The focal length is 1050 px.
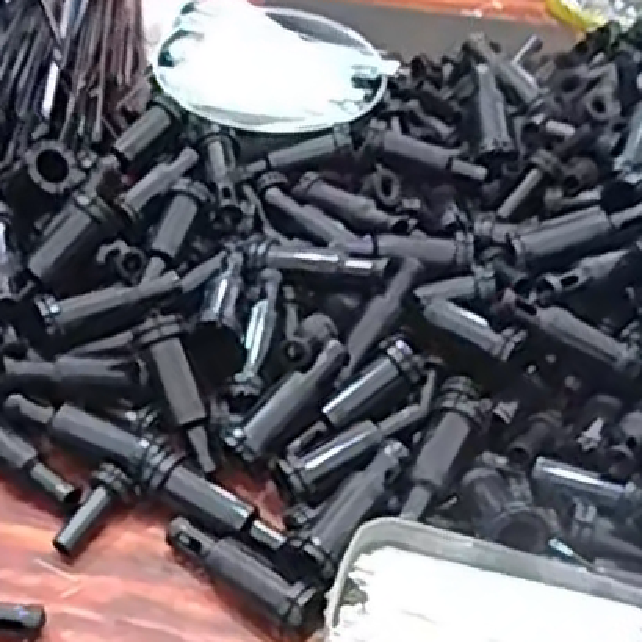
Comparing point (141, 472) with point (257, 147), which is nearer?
point (141, 472)

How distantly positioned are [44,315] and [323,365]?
4.67 inches

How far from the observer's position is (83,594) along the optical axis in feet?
1.253

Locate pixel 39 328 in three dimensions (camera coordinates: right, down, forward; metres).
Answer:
(-0.118, 0.003, 0.439)

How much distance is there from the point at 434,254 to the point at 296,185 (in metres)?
0.091

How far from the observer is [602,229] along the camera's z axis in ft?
1.663

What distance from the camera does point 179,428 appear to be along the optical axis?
1.379 feet

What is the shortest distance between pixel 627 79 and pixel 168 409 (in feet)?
1.083

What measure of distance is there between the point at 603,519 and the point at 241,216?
0.224m

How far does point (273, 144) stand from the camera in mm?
574

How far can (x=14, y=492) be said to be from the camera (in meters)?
0.416

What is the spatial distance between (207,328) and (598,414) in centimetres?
17.3

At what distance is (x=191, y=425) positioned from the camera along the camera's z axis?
1.385ft

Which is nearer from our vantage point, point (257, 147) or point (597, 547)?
point (597, 547)

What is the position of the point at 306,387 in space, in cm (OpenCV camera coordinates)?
(-0.6, 2.8, 43.7)

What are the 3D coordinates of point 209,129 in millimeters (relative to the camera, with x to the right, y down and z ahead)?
(-59, -99, 566)

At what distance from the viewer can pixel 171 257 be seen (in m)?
0.493

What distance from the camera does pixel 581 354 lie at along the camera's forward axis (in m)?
0.478

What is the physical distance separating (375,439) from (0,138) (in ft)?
0.780

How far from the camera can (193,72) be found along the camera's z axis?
2.019ft
